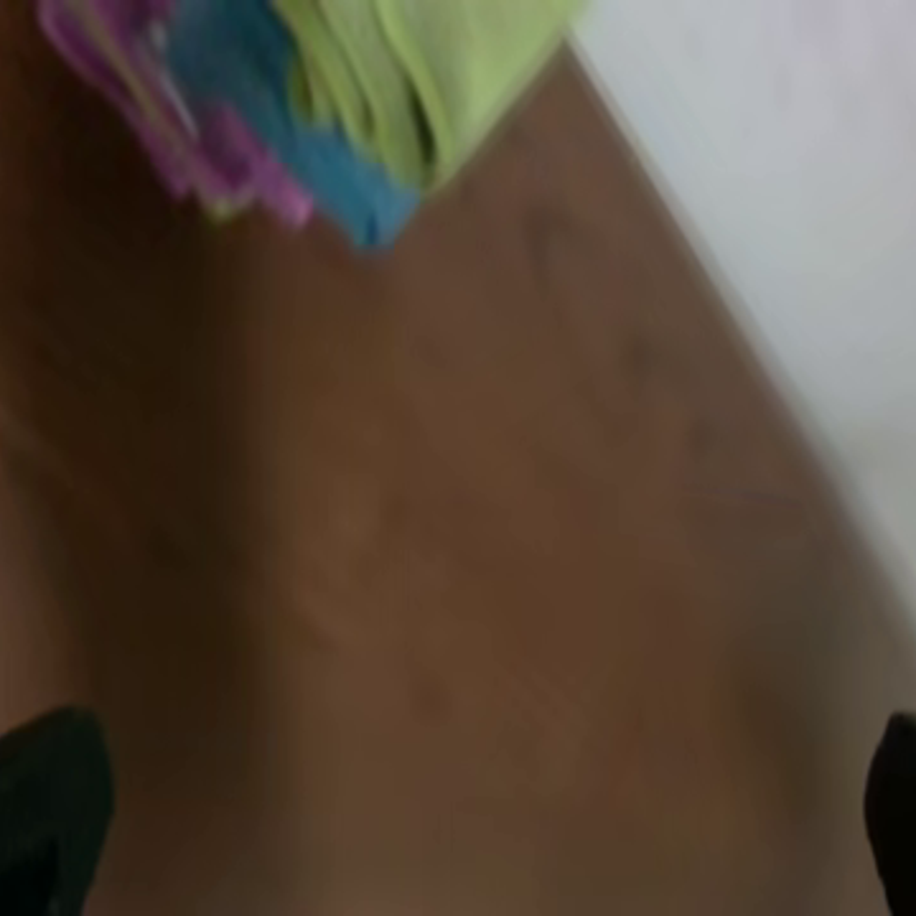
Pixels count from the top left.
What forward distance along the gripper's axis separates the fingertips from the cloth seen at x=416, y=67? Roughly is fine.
around 18 cm
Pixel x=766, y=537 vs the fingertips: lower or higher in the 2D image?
higher
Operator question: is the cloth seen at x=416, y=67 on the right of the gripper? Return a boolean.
false
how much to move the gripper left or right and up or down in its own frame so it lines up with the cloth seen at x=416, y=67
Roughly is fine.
left: 2 cm; up: 7 cm
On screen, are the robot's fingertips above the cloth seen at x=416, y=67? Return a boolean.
false
